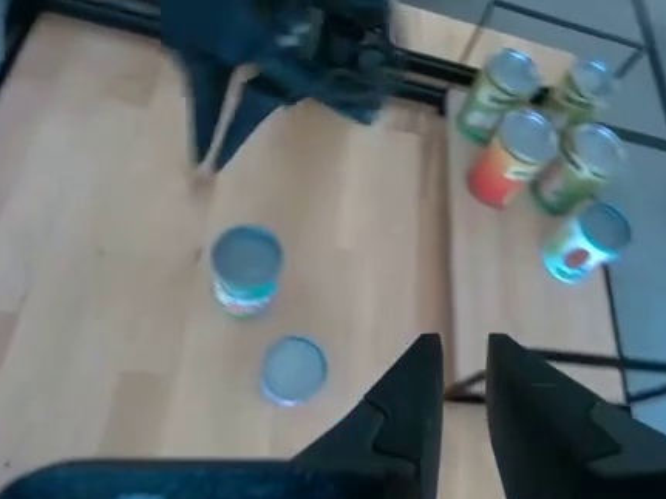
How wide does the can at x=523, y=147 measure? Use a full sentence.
The breadth of the can at x=523, y=147 is about 60 mm.

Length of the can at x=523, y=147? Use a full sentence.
Measured along its longest side, the can at x=523, y=147 is about 117 mm.

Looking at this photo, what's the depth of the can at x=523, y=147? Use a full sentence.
The camera's distance to the can at x=523, y=147 comes out to 532 mm.

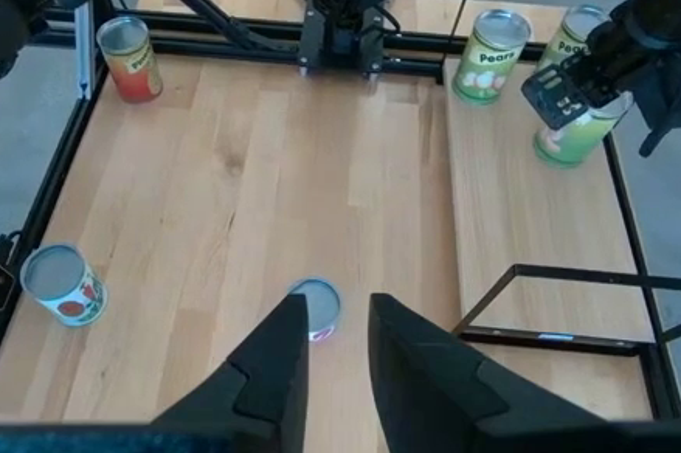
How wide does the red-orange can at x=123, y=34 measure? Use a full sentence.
The breadth of the red-orange can at x=123, y=34 is about 63 mm.

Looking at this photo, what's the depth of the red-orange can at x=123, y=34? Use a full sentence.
The camera's distance to the red-orange can at x=123, y=34 comes out to 674 mm.

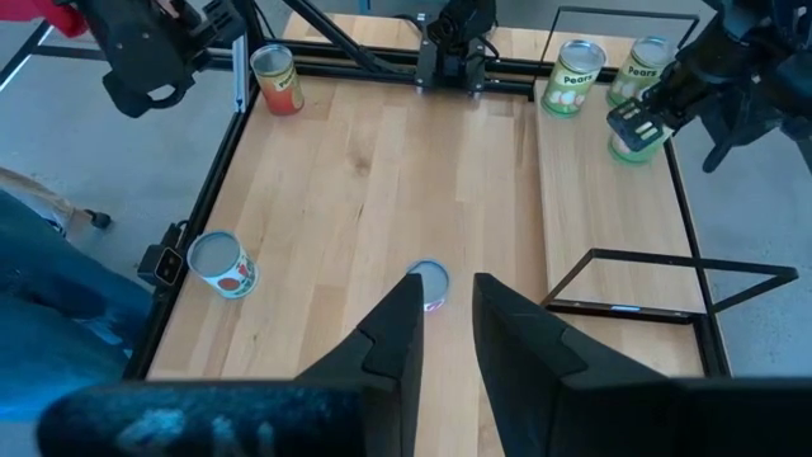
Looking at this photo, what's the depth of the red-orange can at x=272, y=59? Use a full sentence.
The camera's distance to the red-orange can at x=272, y=59 comes out to 674 mm.

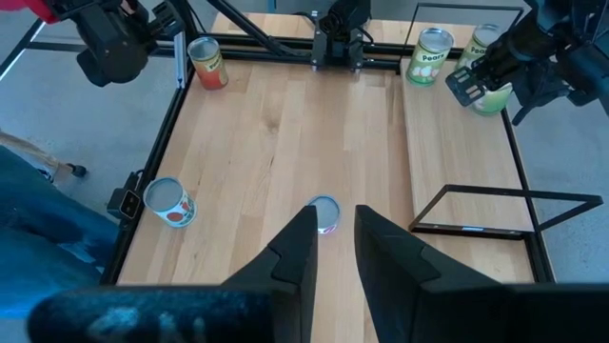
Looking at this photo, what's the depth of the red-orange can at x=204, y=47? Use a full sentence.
The camera's distance to the red-orange can at x=204, y=47 comes out to 677 mm.

